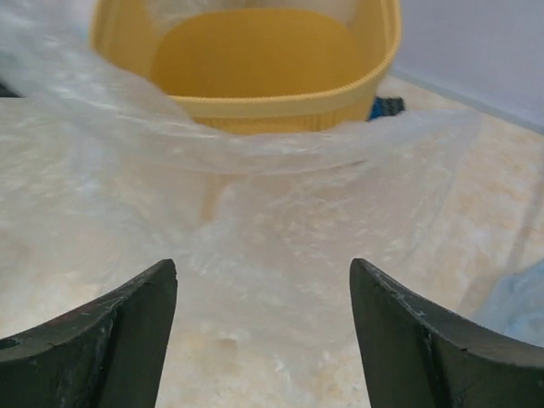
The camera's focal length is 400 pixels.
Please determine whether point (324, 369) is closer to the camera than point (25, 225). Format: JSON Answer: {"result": true}
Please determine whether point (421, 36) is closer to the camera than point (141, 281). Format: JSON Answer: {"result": false}
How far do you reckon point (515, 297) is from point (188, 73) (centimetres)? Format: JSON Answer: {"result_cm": 46.7}
